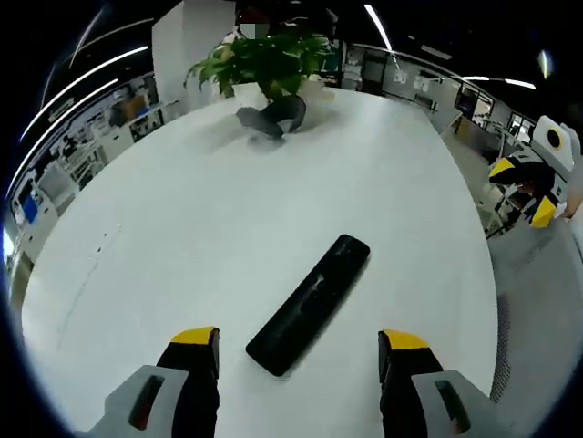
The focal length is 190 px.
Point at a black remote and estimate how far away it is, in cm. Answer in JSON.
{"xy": [290, 330], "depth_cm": 13.6}
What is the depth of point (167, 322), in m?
0.142
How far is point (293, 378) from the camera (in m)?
0.123
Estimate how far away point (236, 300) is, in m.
0.165
